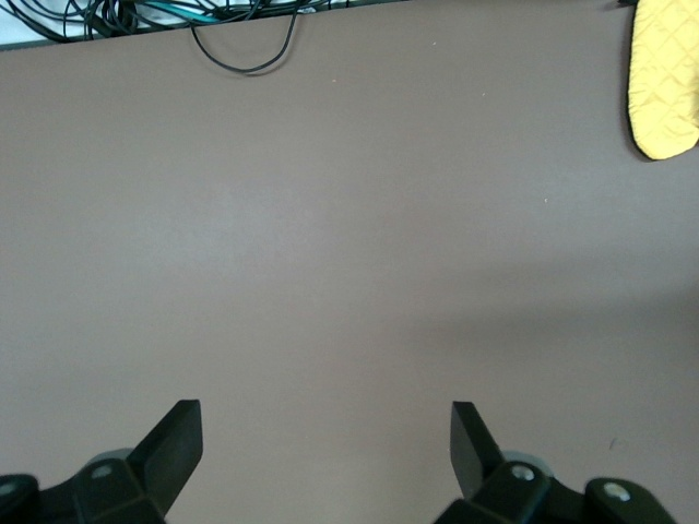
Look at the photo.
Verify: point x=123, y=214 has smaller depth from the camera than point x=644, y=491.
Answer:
No
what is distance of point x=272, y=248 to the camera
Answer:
It's about 637 mm away.
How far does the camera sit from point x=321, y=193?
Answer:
Maybe 630 mm.
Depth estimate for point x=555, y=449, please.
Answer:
634 mm from the camera.
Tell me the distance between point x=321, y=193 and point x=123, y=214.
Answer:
It's about 306 mm.
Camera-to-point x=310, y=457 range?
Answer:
It's about 650 mm away.
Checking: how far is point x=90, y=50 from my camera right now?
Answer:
Its depth is about 636 mm.
